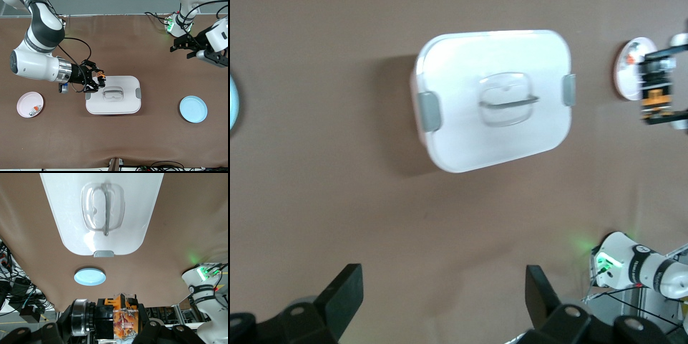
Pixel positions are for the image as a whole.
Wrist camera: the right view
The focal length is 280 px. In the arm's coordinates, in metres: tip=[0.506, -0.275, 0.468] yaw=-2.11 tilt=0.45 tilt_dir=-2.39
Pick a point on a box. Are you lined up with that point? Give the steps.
Box: at (495, 100)
Where the gripper would land: (361, 164)
Gap right in the picture ≈ 0.233 m
Gap up in the picture ≈ 0.122 m
Picture right, in the arm's axes = (cos(yaw), sin(yaw)) = (cos(-2.11), sin(-2.11)) = (-0.513, -0.858)
Picture up, in the arm's axes = (-sin(yaw), cos(yaw)) = (0.858, -0.513)
Move = gap right × picture right + gap up × picture up = 0.233 × (-0.513, -0.858) + 0.122 × (0.858, -0.513) = (-0.015, -0.263) m
Goal = tip + move = (0.506, -0.275) + (-0.015, -0.263) = (0.491, -0.538) m
Length of the move = √((-0.015)² + (-0.263)²) = 0.263 m
Lined up (within 0.02 m)? 0.263 ≥ 0.02, so no
